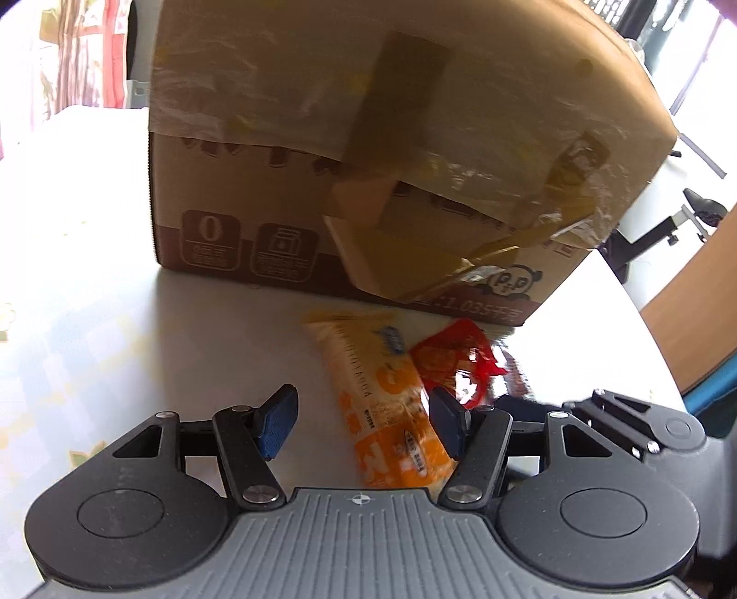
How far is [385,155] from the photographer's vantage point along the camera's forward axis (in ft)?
0.484

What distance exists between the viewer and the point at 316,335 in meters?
0.197

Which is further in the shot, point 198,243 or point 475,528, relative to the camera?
point 198,243

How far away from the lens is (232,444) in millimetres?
79

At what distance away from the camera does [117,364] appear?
15.0cm

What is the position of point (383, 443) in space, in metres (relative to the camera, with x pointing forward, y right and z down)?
(0.158, 0.010, 0.063)

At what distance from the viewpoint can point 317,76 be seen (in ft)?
0.386

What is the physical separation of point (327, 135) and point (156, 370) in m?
0.145

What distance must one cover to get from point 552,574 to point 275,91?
17.1 centimetres

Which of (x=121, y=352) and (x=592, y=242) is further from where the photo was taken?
(x=592, y=242)

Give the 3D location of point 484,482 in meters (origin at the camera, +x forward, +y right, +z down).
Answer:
(0.063, 0.025, 0.035)

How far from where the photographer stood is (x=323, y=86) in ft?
0.399

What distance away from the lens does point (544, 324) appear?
0.300 meters

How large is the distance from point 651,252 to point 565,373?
1405mm

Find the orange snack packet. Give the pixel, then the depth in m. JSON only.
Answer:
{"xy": [382, 406], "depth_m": 0.166}

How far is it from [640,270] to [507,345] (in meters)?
1.464

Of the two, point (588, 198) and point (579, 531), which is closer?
point (579, 531)

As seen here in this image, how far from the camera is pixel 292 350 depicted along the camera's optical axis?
0.195 metres
